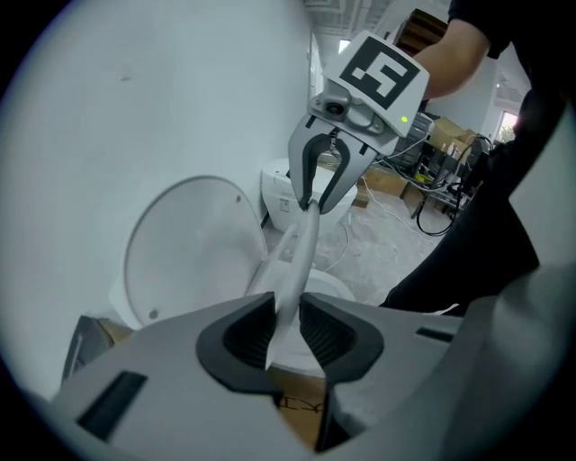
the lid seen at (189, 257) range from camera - 20.4 cm
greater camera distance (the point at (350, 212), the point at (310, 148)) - the point at (350, 212)
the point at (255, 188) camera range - 89.4 cm
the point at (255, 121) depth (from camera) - 67.1 cm
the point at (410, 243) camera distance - 108.0 cm
